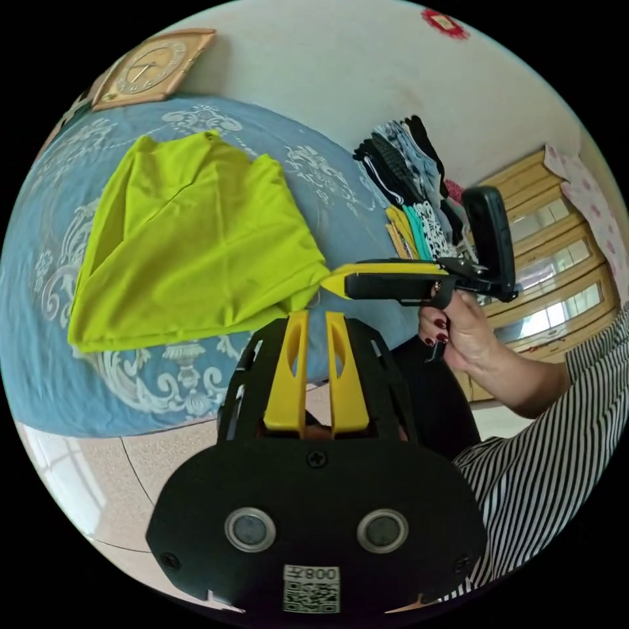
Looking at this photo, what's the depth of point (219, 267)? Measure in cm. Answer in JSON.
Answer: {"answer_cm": 21.5}
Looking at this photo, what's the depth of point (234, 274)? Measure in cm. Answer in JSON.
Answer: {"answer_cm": 22.7}
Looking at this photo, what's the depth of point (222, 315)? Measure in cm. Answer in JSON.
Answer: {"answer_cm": 20.8}
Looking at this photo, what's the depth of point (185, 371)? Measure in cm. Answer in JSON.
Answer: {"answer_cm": 17.5}
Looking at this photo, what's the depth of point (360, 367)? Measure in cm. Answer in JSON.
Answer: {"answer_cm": 8.5}
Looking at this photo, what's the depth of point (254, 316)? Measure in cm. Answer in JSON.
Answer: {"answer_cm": 23.9}
